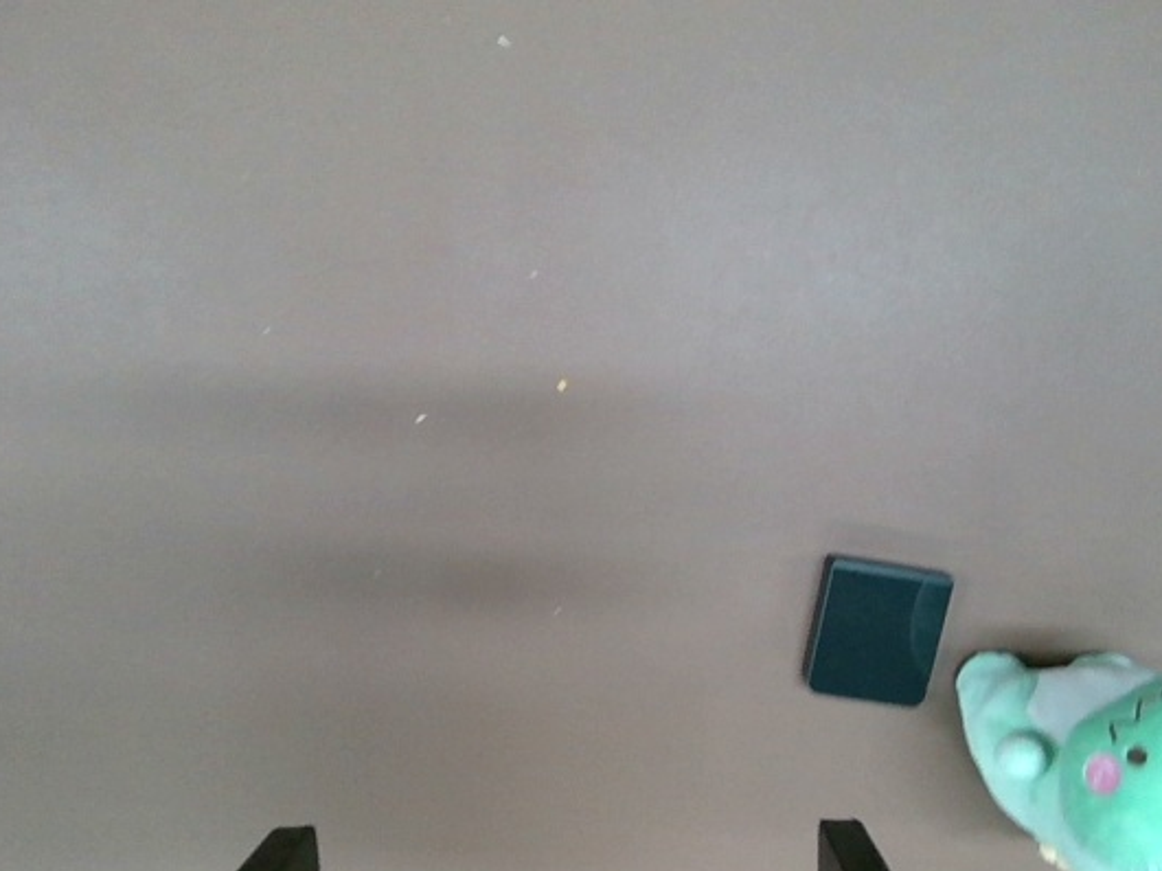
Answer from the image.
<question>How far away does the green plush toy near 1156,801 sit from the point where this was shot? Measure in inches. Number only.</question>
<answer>14</answer>
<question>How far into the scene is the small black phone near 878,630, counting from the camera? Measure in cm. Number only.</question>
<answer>49</answer>
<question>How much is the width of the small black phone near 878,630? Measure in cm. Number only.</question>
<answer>8</answer>
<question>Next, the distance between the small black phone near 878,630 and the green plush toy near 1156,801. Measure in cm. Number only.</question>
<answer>17</answer>
